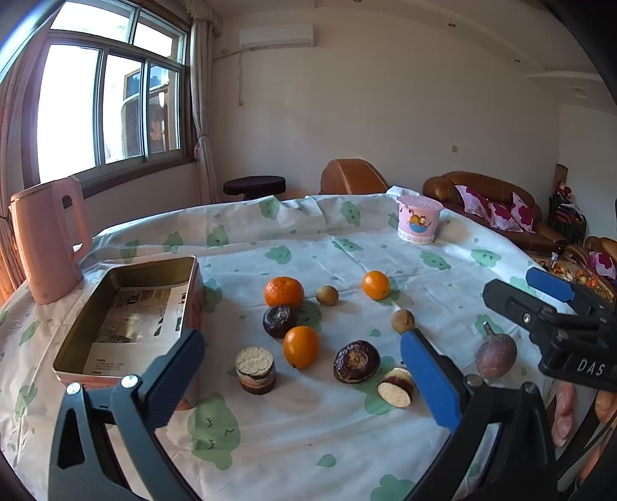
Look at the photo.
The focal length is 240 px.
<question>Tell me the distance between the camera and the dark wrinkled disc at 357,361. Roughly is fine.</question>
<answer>~18 centimetres.</answer>
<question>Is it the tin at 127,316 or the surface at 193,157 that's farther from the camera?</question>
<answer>The surface at 193,157.</answer>
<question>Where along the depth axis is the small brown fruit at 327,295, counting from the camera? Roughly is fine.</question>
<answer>~28 centimetres.</answer>
